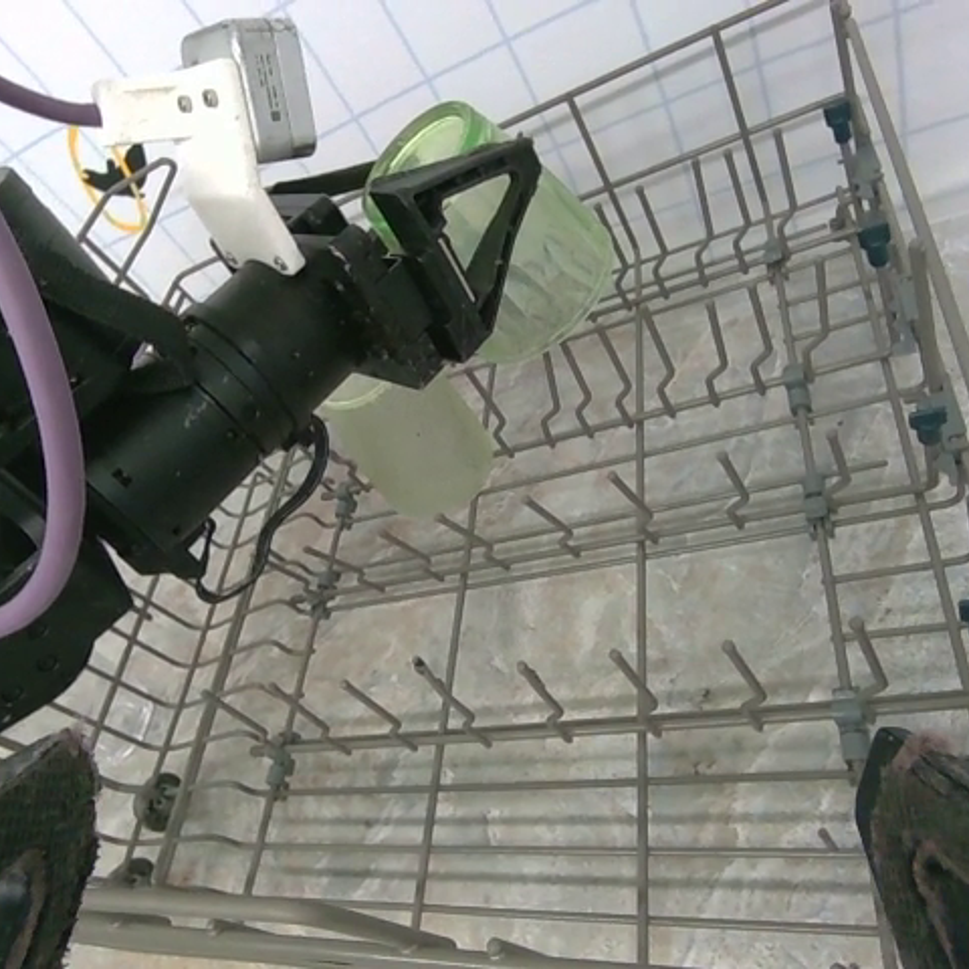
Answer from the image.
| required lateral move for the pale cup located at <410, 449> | left |
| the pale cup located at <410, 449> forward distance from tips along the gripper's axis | 33.8 cm |
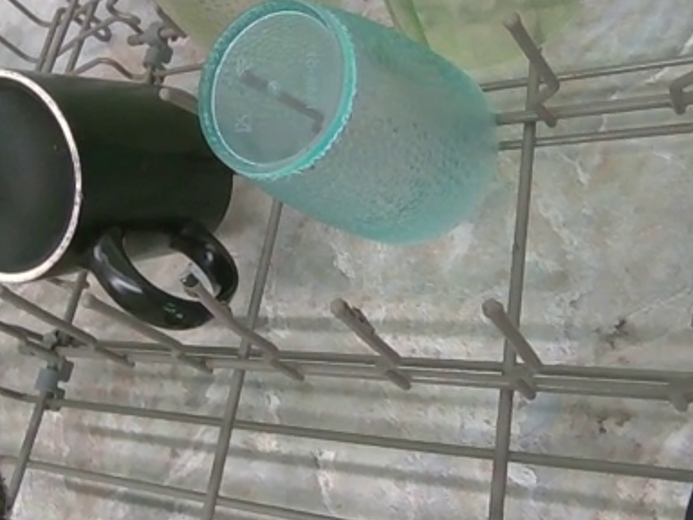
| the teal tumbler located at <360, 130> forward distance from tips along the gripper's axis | 12.3 cm |
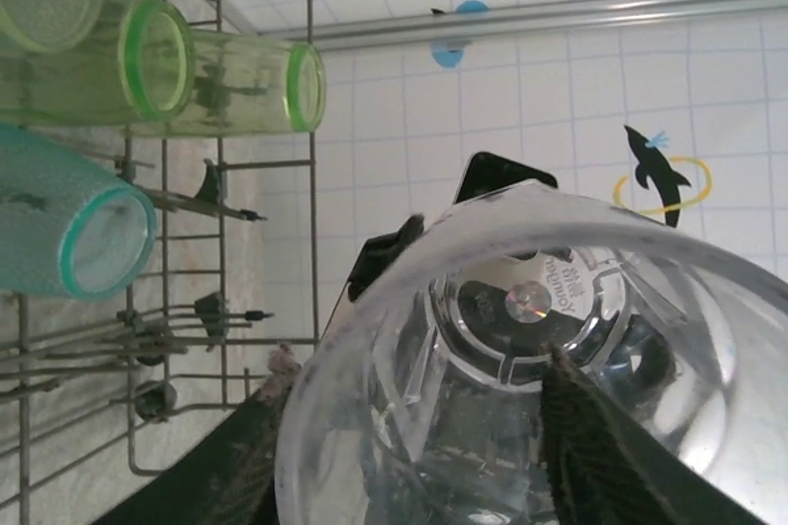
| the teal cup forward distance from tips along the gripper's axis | 11.0 cm |
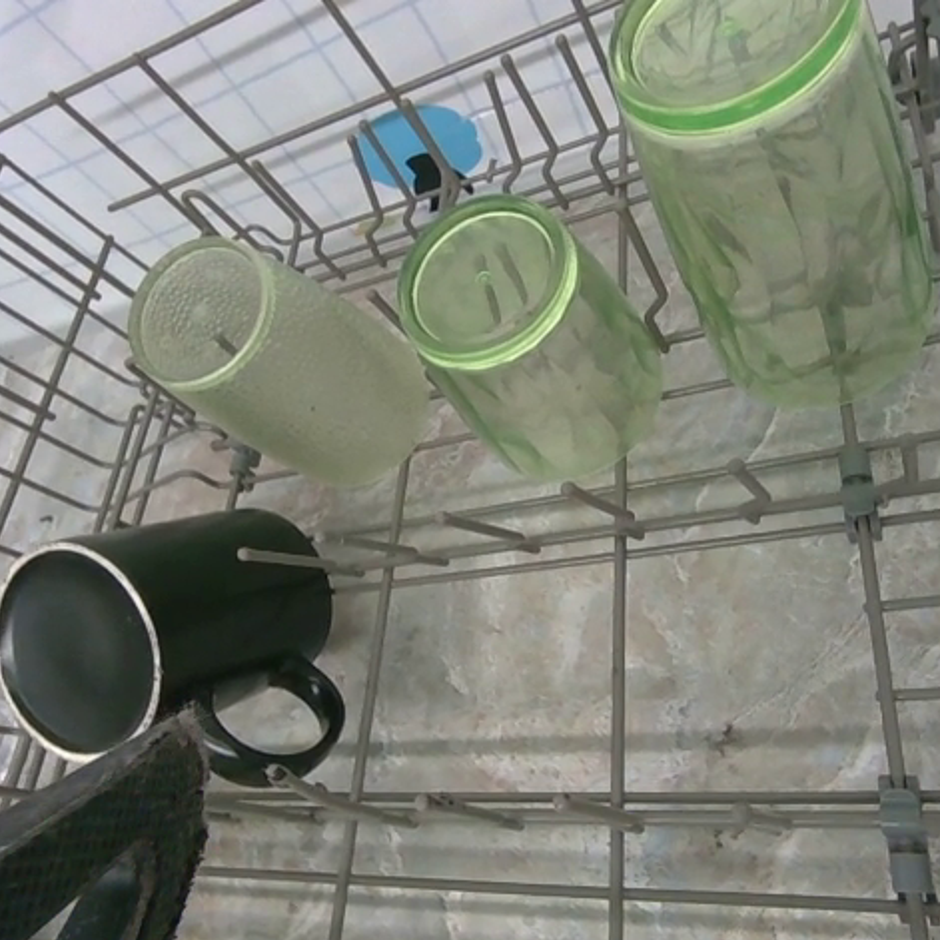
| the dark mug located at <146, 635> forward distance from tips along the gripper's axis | 14.2 cm |
